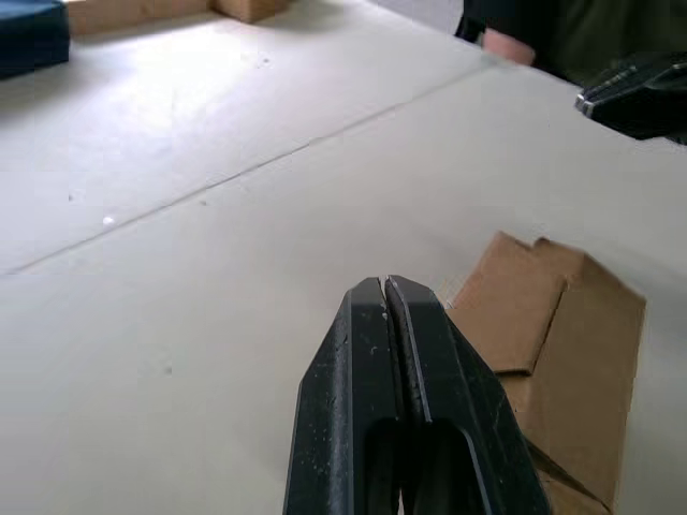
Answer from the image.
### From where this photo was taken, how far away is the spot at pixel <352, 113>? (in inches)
15.6 inches

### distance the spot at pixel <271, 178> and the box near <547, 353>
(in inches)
8.8 inches

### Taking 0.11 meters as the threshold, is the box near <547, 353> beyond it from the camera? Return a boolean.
true

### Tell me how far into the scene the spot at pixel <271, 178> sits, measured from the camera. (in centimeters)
30.6 centimeters

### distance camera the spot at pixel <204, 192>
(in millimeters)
286 millimeters

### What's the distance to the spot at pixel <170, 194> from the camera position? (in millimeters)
280 millimeters

